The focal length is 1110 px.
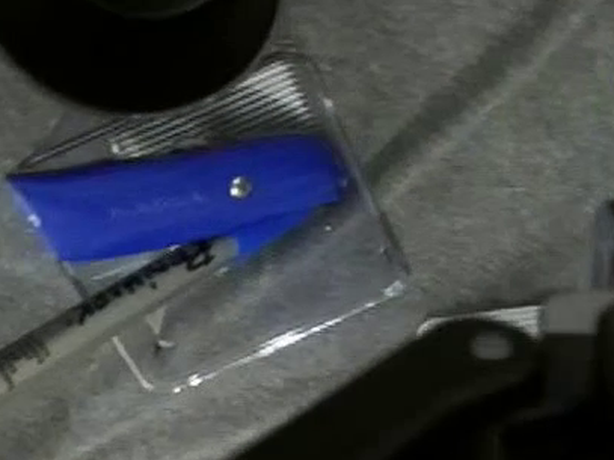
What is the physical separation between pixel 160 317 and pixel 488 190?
0.475ft

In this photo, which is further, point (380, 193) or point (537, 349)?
point (380, 193)

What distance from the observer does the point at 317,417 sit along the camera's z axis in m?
0.109

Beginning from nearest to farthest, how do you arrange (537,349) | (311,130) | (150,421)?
(537,349), (311,130), (150,421)

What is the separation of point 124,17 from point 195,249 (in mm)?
83

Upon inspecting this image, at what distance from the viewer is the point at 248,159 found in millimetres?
408

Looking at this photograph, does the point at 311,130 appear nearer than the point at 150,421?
Yes

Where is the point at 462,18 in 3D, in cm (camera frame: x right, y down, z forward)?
(6.0, -8.3, 42.7)

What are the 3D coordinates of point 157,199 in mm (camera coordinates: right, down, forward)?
(-48, -11, 384)

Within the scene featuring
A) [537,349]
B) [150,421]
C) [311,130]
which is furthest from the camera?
[150,421]

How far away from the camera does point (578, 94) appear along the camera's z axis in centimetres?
44.3

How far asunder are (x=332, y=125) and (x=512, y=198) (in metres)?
0.085

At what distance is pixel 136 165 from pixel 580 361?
27.6 centimetres

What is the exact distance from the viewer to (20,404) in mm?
497

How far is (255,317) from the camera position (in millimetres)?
480

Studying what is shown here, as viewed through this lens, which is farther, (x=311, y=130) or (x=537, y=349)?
(x=311, y=130)

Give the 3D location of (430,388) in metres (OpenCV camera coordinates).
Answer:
(0.013, 0.016, 0.113)

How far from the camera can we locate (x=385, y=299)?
485mm

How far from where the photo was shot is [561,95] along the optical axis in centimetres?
44.3

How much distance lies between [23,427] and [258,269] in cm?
12.3

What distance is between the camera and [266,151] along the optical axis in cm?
41.5

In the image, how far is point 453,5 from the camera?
42.4cm

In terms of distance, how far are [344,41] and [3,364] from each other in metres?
0.171
